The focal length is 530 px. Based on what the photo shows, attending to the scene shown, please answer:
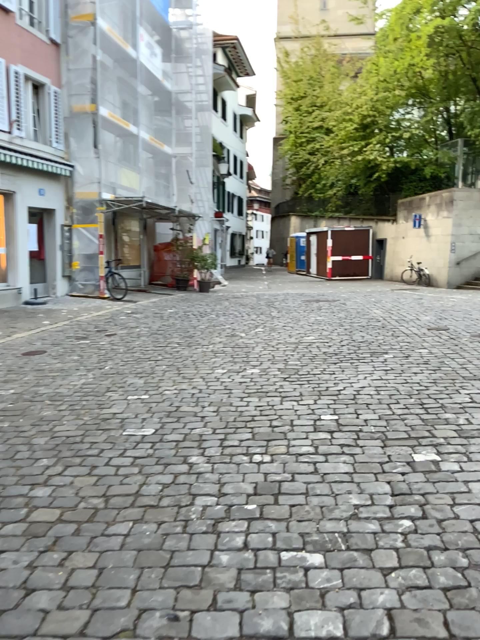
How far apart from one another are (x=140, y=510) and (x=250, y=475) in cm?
67

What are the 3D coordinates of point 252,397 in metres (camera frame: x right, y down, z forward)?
(0.10, 0.69, 4.59)

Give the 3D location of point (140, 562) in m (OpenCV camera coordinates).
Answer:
(-0.43, 1.04, 2.25)

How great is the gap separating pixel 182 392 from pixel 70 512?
7.08ft

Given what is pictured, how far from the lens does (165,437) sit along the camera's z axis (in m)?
3.70

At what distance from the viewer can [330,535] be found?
2389mm

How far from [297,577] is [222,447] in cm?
143

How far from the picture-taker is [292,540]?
2361 mm

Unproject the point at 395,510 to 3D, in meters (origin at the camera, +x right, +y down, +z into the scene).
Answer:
(0.75, 0.93, 2.58)

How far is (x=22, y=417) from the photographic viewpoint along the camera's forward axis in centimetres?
425

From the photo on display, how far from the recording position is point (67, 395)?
15.8ft

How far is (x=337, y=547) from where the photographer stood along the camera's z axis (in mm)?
2291

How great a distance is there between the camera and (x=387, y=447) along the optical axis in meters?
3.33

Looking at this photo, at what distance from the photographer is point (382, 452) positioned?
326cm

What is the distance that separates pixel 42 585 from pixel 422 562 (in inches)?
60.9

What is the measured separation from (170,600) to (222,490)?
2.92 ft

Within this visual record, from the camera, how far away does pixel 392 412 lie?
3.99 metres
